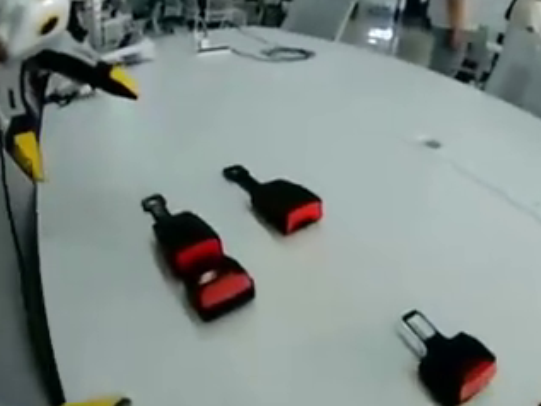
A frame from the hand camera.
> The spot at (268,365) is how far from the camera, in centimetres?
24.6 cm, roughly.
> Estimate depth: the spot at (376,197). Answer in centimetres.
Its depth is about 43.1 cm.
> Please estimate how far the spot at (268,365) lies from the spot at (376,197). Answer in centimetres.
It comes to 26.1 cm.
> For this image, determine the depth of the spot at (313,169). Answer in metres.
Roughly 0.484 m from the viewpoint.
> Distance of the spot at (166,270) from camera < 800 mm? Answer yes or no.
yes
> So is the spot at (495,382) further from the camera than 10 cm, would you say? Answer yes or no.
yes
